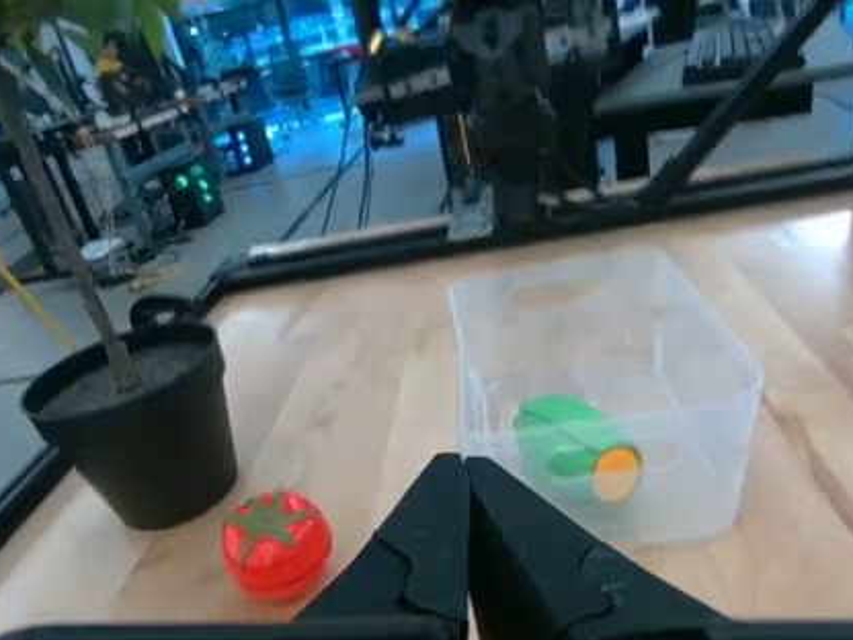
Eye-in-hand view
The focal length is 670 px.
The fingertips would draw even with the red tomato after a forward move of 18.3 cm.
The fingertips would draw even with the potted plant after a forward move of 23.2 cm.
From the hand camera's perspective, the red tomato is offset from the gripper centerline by 12.6 cm down.
From the hand's current position, the potted plant is to the left.
Centering the tool tip on the red tomato calls for a sideways translation of 7.5 cm left.
